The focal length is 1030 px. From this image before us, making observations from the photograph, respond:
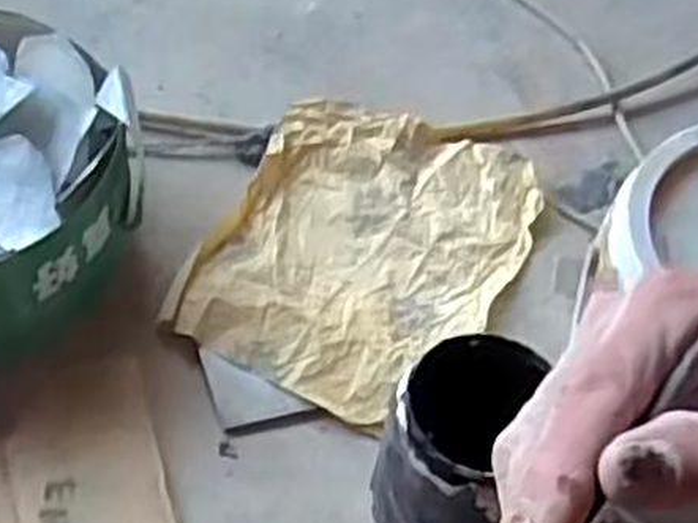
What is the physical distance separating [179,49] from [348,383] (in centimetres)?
34.7

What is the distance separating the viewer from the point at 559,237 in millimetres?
749

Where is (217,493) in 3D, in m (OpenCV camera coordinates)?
(-0.078, 0.138, 0.600)

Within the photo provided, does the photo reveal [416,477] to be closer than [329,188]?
Yes

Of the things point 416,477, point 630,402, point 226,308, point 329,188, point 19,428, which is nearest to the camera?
point 630,402

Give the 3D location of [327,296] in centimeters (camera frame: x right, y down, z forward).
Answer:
(-1.6, 2.3, 68.4)

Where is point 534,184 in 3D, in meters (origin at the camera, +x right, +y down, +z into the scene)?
(0.129, -0.055, 0.775)

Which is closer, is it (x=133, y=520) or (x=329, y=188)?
(x=133, y=520)

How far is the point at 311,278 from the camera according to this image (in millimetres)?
697

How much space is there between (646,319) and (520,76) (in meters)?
0.590

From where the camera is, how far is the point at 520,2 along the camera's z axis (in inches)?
36.04

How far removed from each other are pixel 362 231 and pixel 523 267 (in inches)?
4.38

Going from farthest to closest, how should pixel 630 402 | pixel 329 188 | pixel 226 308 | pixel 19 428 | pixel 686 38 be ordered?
1. pixel 686 38
2. pixel 329 188
3. pixel 226 308
4. pixel 19 428
5. pixel 630 402

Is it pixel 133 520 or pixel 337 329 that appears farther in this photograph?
pixel 337 329

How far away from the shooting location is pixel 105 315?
66.2cm

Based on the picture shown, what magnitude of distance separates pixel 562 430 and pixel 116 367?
1.359 feet

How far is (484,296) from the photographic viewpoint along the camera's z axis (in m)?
0.707

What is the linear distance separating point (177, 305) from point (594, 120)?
1.189 ft

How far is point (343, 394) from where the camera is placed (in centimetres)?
64.3

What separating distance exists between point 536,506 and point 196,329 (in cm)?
41.8

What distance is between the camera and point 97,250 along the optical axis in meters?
0.639

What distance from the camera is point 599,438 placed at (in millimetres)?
271

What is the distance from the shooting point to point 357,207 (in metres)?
0.755
